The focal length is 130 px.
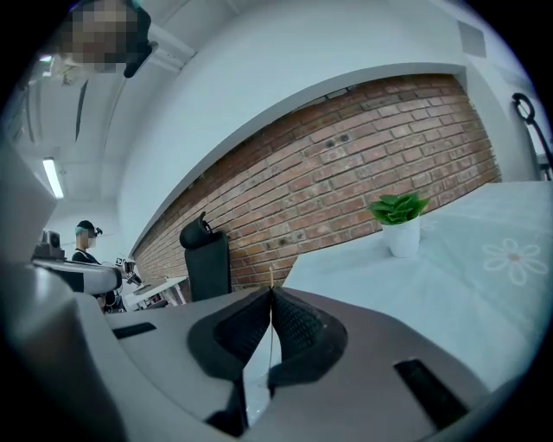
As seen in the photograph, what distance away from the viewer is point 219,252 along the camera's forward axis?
0.600 m

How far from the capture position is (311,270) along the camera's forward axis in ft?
1.411

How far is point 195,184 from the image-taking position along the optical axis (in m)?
0.854

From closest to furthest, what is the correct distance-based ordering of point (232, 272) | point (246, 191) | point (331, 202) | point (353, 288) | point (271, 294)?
point (271, 294)
point (353, 288)
point (331, 202)
point (246, 191)
point (232, 272)

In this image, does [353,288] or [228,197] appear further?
[228,197]

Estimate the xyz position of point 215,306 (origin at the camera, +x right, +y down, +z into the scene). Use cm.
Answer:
(-4.1, 5.8, 7.5)

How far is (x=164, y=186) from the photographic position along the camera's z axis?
819 mm

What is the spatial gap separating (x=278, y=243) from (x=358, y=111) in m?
0.759

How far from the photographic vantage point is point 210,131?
0.584 m

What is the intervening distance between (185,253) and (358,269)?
100.4 centimetres

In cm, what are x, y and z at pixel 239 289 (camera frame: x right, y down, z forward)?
(-24.6, 47.1, 81.6)

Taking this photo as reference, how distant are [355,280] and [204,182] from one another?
968mm

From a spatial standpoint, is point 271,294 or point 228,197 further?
point 228,197

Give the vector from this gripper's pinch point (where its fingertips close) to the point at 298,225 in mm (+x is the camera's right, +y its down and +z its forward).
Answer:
(115, -29, 510)

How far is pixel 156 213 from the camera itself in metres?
0.973

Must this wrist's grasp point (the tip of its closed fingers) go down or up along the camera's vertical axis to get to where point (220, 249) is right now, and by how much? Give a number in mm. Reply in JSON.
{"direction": "down", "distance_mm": 89}

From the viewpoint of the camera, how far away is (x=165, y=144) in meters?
0.775

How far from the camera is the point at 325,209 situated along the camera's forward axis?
0.562 metres

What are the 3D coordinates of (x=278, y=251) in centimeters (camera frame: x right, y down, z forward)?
(1.5, 16.2, 67.2)

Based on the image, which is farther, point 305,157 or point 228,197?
point 228,197

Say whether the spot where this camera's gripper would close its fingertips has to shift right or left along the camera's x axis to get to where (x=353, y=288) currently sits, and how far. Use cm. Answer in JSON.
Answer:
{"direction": "right", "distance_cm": 18.7}

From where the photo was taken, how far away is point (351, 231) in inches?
20.91

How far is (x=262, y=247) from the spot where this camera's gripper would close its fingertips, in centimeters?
61.1

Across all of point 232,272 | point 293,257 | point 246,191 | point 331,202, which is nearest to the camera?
point 331,202

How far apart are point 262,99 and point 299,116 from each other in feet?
0.648

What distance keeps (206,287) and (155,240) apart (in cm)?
127.9

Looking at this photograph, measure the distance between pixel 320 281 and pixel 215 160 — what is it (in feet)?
2.614
